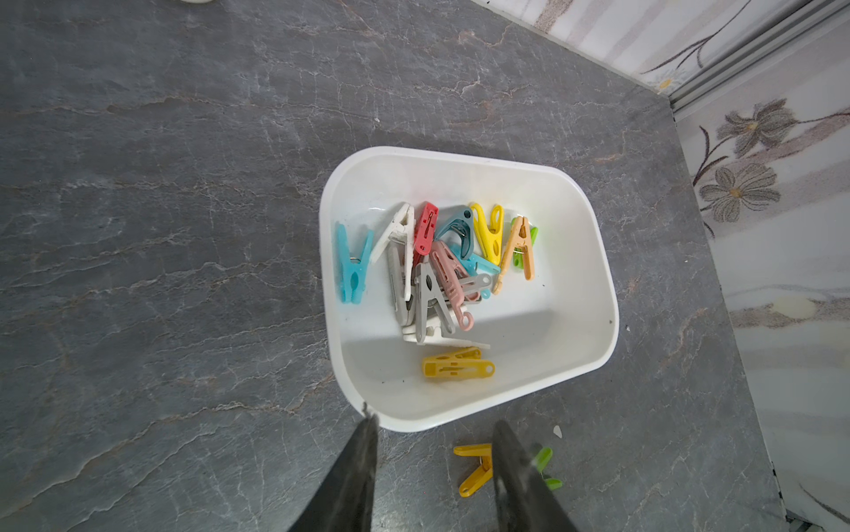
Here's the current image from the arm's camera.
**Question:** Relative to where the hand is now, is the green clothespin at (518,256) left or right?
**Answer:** Right.

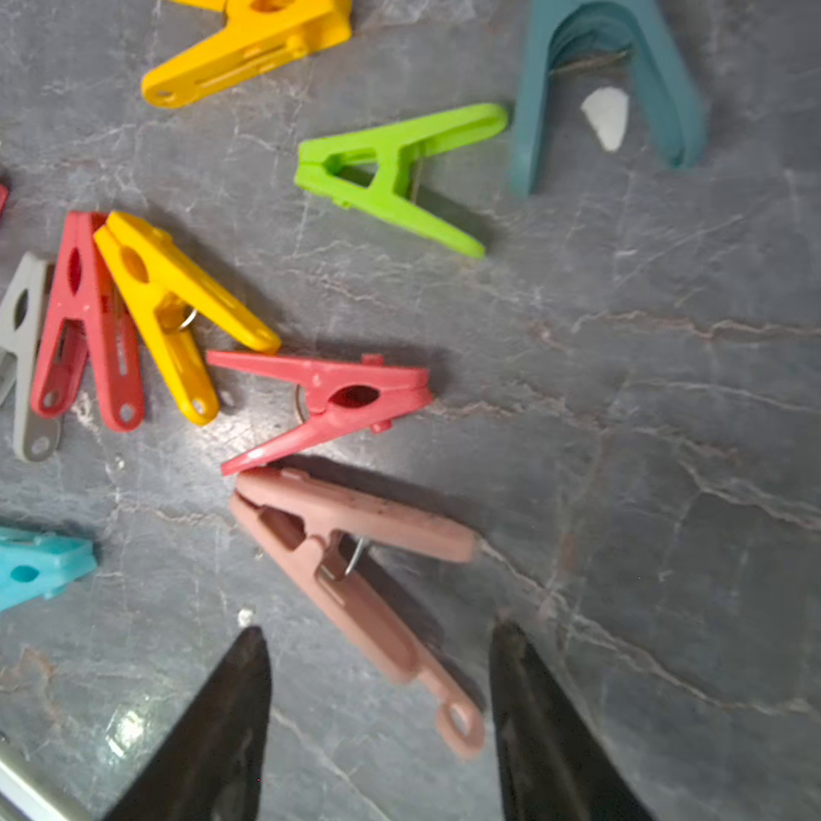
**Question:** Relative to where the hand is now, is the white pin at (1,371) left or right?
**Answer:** Left.

